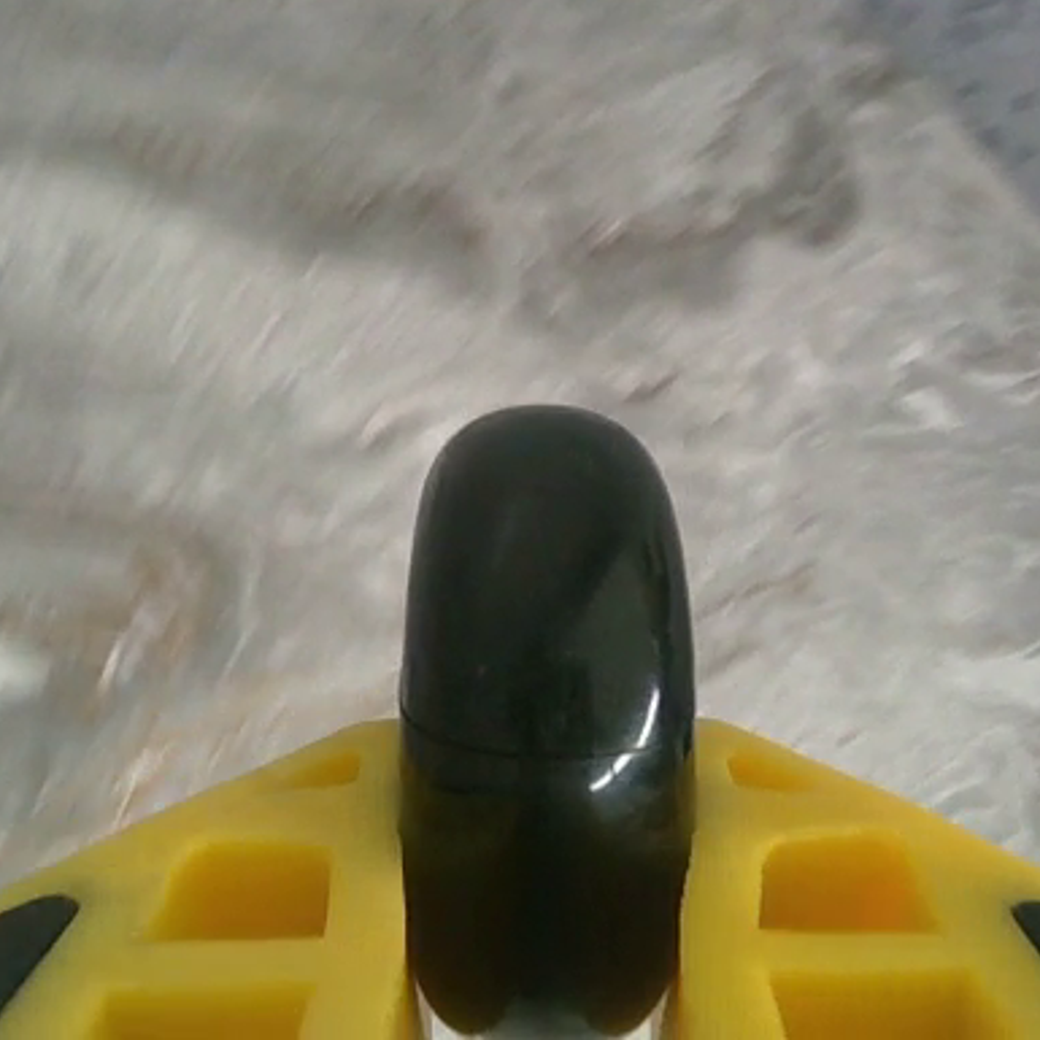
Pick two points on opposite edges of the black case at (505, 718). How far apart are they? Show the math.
True size ~ 1.9 cm
Endpoints: (401, 718), (692, 718)
Size in the image = 692 - 401 = 291 px
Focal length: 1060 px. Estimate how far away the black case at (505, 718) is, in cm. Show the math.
Distance from the camera = focal length * true size / size in the image = 1060 * 1.9 / 291 = 6.9 cm
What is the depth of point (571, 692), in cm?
6.6
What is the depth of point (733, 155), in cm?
46.3
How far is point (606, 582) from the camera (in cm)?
7.0
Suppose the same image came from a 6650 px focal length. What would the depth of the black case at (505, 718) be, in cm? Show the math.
Distance from the camera = focal length * true size / size in the image = 6650 * 1.9 / 291 = 43.4 cm
